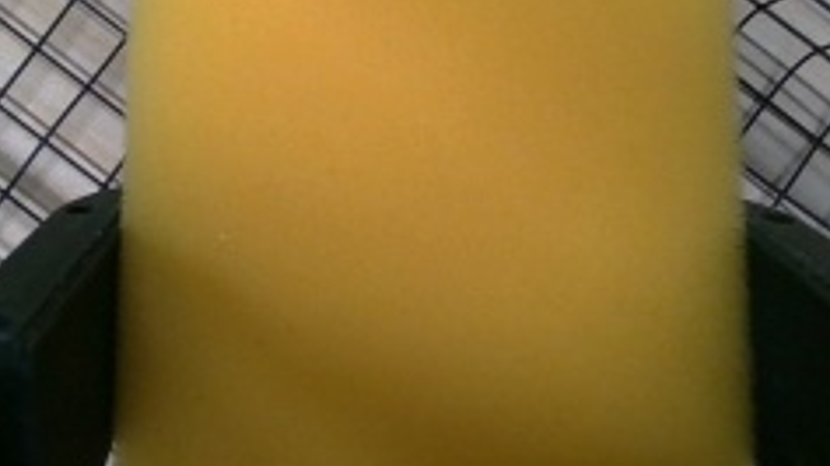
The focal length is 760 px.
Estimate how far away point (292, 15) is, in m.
0.08
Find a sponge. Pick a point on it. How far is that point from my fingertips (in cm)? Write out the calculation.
Where the fingertips would meet: at (398, 219), depth ≈ 11.2 cm
Sponge: at (439, 211), depth ≈ 7.8 cm
Ahead = object depth - fingertip depth = 7.8 - 11.2 = -3.4 cm
Right of the fingertips ≈ 0.2 cm
Down from the fingertips ≈ -0.3 cm
Distance = √(ahead² + right² + down²) = √((-3.4)² + 0.2² + (-0.3)²) = 3.4 cm
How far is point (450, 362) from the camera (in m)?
0.08
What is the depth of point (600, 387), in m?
0.08
